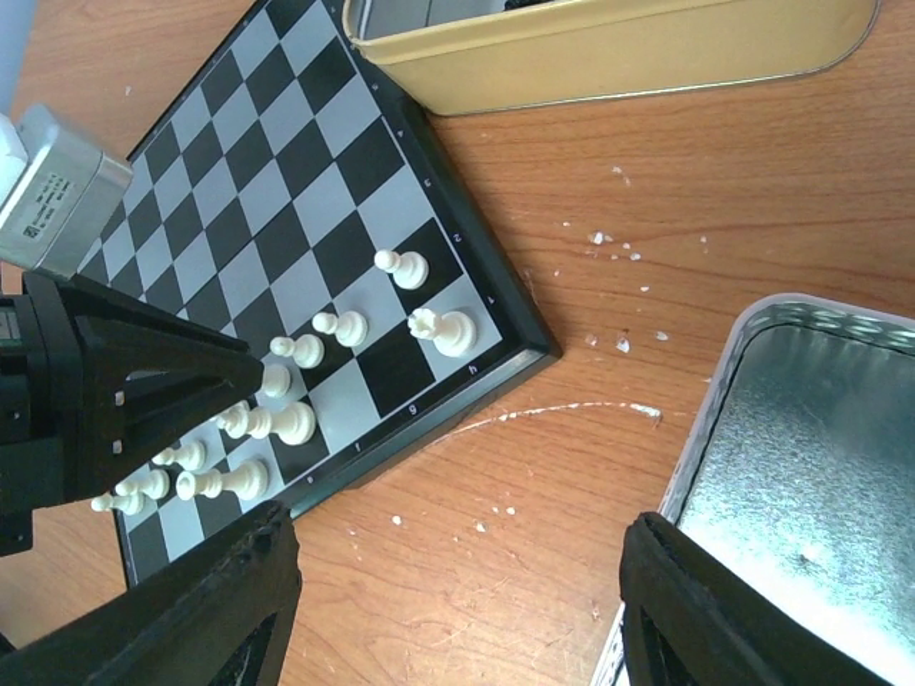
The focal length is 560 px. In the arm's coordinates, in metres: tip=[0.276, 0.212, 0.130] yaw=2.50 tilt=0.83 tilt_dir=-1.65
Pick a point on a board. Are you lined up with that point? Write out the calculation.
Board: at (290, 165)
Where the gripper would land if lowered vertically: (640, 488)
Gap right in the image ≈ -0.162 m
Gap up in the image ≈ 0.159 m
Image right, in the arm's axes = (cos(yaw), sin(yaw)) = (cos(2.50), sin(2.50)) = (-0.801, 0.598)
Image up, in the arm's axes = (-sin(yaw), cos(yaw)) = (-0.598, -0.801)
Move = gap right × image right + gap up × image up = -0.162 × (-0.801, 0.598) + 0.159 × (-0.598, -0.801) = (0.035, -0.224) m
New position = tip + move = (0.276, 0.212) + (0.035, -0.224) = (0.311, -0.012) m
Distance to move = √(0.035² + (-0.224)²) = 0.227 m
Lined up (within 0.02 m)? 0.227 ≥ 0.02, so no
